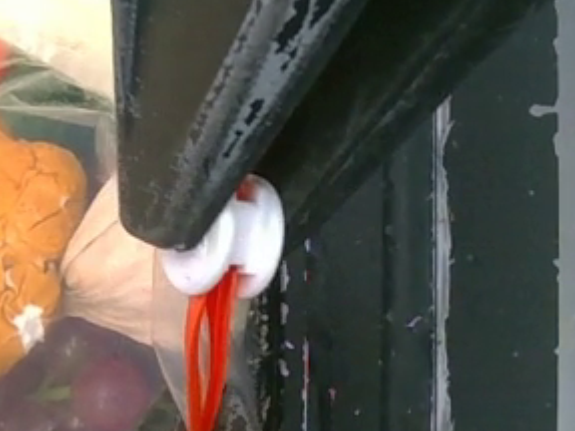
Please tell me whether the spot at (389, 21) or the spot at (547, 173) is farther from the camera.
spot at (547, 173)

Please tell me whether the spot at (303, 197) or the spot at (263, 381) is farther from the camera.
spot at (263, 381)

Find the distance between the spot at (233, 191) and the camera. Report lengths in cm. Leave out the unit.
9.9

